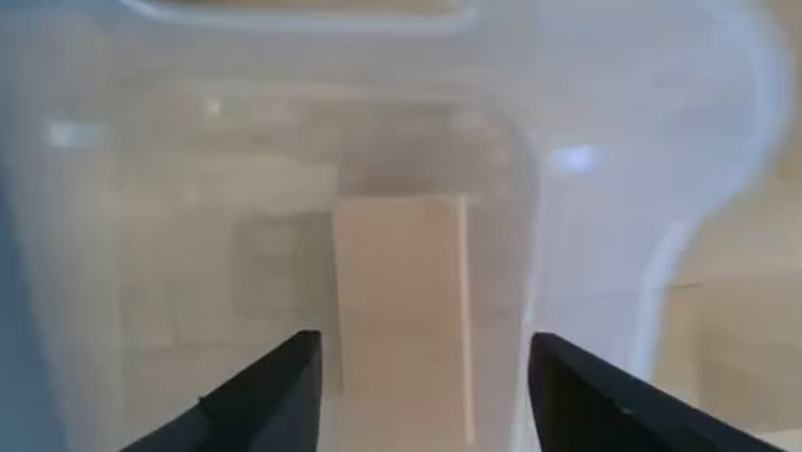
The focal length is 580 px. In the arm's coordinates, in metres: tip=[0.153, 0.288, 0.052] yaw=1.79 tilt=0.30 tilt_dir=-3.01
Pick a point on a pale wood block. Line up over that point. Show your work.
Pale wood block: at (403, 323)
Spot straight below the gripper: (407, 328)
Offset right in the image ~ -0.001 m
Offset up in the image ~ 0.002 m
Image right, in the arm's axes = (cos(yaw), sin(yaw)) = (cos(1.79), sin(1.79)) = (-0.217, 0.976)
Image up, in the arm's axes = (-sin(yaw), cos(yaw)) = (-0.976, -0.217)
Move = offset right * image right + offset up * image up = -0.001 * (-0.217, 0.976) + 0.002 * (-0.976, -0.217) = (-0.002, -0.001) m
New position = tip + move = (0.153, 0.288) + (-0.002, -0.001) = (0.151, 0.287) m
Length of the move = sqrt((-0.002)**2 + (-0.001)**2) = 0.002 m
Lined up to begin with (within 0.02 m)? 0.002 < 0.02, so yes
